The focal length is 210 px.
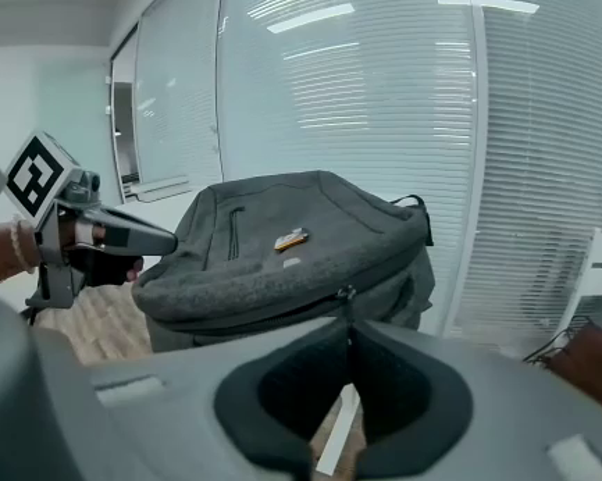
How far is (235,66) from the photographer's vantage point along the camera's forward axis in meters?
0.791

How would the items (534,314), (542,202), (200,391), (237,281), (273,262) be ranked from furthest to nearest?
(534,314), (542,202), (273,262), (237,281), (200,391)

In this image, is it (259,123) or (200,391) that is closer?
(200,391)

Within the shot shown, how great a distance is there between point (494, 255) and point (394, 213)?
0.627 meters

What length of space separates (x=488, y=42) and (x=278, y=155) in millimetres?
862

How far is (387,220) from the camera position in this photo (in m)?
0.245

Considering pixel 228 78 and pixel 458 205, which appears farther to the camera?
pixel 228 78

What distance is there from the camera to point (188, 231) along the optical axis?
13.55 inches

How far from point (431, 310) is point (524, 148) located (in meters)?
0.706

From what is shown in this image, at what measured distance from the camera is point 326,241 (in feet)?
0.788

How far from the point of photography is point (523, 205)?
426 millimetres

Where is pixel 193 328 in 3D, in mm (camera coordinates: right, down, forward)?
(-66, 53, 122)

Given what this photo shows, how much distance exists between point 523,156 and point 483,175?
155 millimetres

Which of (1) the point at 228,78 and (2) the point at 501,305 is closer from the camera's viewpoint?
(2) the point at 501,305

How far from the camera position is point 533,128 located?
327 millimetres

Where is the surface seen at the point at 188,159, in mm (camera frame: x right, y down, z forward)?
(-681, -458, 1163)

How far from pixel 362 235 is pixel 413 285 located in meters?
0.101

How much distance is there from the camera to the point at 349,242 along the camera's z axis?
0.728 feet

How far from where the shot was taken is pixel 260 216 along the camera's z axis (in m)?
0.359

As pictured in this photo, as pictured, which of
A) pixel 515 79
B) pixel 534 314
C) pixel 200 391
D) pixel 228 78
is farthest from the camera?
pixel 228 78

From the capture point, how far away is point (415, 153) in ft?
1.859

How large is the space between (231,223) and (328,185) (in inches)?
8.12

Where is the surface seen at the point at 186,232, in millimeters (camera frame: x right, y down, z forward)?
(-188, -10, 340)
